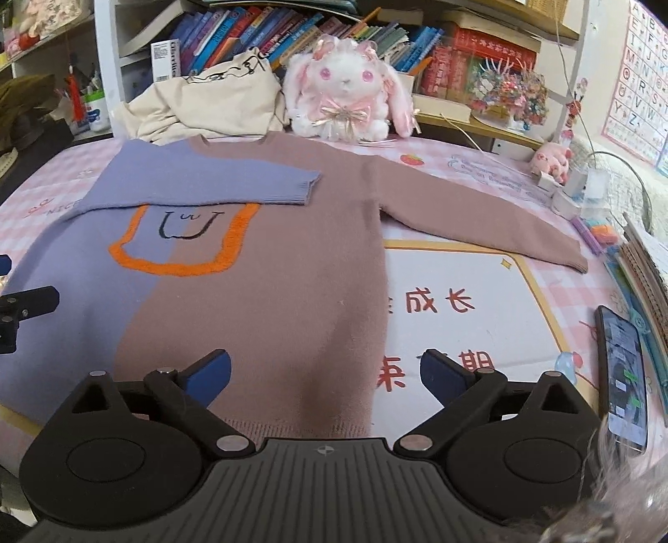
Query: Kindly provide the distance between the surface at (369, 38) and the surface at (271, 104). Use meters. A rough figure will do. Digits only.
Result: 0.24
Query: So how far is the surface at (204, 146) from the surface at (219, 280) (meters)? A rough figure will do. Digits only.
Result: 0.28
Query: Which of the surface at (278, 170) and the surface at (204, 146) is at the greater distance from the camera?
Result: surface at (204, 146)
